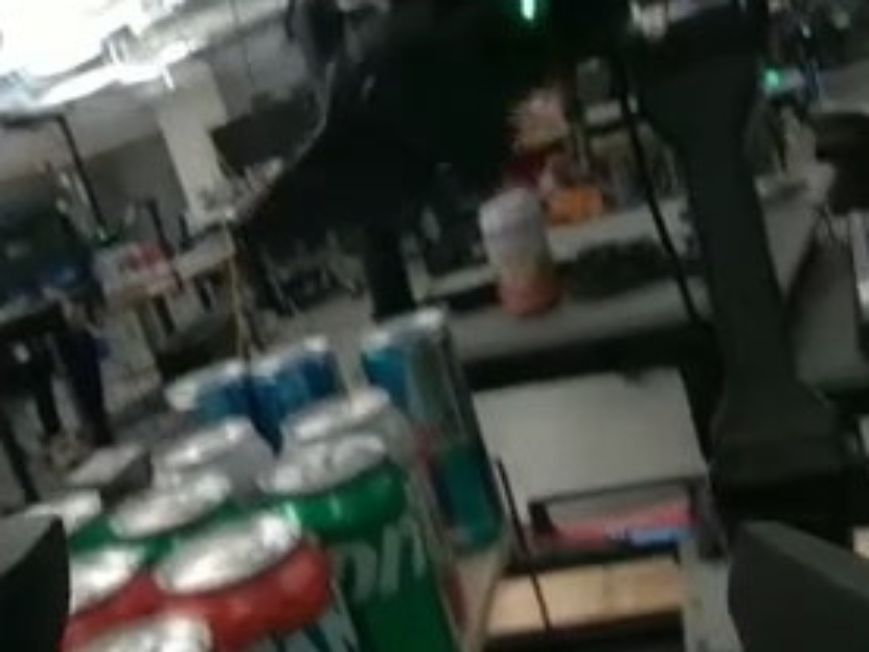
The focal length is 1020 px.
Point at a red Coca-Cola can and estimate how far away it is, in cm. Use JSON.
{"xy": [117, 597], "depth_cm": 35.5}
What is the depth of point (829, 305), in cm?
101.5
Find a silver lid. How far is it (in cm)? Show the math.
Position in the image: (233, 553)
Endpoints: (162, 585), (296, 526)
Size in pixels = sqrt((296 - 162)^2 + (585 - 526)^2) = 146 px
True size ≈ 5.0 cm
Distance = focal length * true size / size in pixels = 1020 * 5.0 / 146 = 34.9 cm
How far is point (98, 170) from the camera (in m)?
5.22
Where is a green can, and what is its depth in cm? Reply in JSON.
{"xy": [334, 484], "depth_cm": 39.4}
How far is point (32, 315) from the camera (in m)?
3.96
